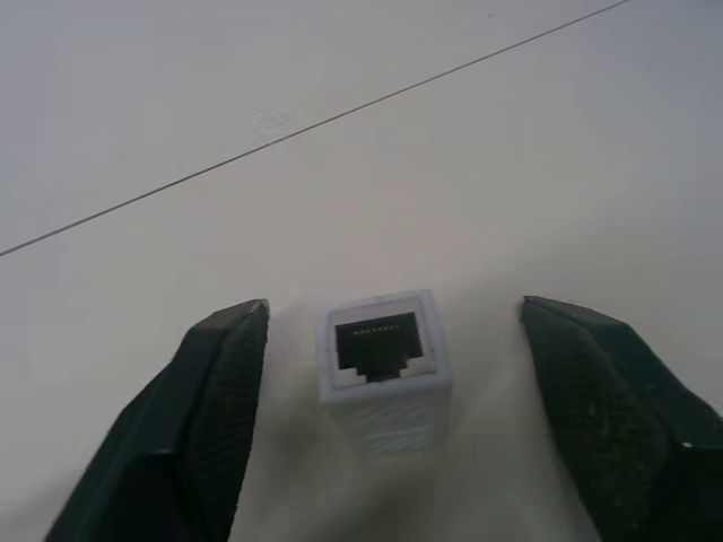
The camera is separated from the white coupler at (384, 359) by 7.9 cm.
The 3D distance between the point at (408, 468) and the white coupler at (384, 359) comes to 3.6 cm.
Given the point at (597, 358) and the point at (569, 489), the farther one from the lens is the point at (569, 489).
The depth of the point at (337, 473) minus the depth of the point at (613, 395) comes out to 3.4 cm.
